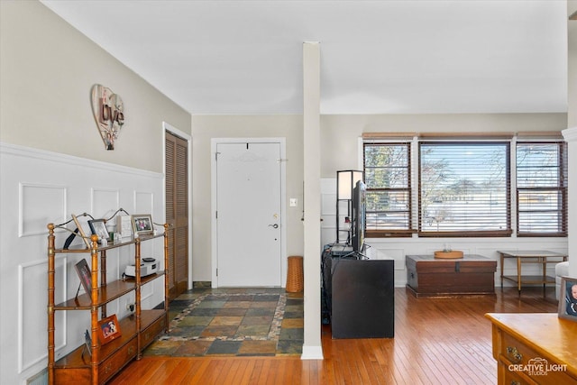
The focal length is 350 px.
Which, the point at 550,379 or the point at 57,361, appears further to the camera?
the point at 57,361

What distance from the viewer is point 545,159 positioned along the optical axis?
521 centimetres

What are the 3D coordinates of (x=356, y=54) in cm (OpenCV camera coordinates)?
(61, -124, 316)

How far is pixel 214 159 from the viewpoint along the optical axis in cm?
521

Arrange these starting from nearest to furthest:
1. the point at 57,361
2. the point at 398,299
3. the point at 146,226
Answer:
the point at 57,361
the point at 146,226
the point at 398,299

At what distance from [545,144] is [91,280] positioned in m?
6.00

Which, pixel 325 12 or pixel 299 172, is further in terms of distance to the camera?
pixel 299 172

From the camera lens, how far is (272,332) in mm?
3438

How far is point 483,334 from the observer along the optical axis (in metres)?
3.43

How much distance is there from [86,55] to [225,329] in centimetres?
273

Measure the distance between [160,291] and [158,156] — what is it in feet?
5.19

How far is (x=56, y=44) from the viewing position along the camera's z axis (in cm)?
242

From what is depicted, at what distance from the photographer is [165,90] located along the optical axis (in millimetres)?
4141

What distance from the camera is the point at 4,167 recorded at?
1.98 metres

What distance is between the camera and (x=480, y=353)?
300 centimetres

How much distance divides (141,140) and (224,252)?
215 cm

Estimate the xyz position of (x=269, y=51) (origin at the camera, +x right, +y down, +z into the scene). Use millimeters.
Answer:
(-169, -1225, 3066)

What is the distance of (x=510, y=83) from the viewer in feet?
13.0

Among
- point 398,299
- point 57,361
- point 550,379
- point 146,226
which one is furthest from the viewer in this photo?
point 398,299

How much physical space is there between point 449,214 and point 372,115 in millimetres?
1851

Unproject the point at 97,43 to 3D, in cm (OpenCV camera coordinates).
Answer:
(-157, -122, 289)

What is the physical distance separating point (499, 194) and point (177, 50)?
479 centimetres

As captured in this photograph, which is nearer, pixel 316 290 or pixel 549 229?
pixel 316 290
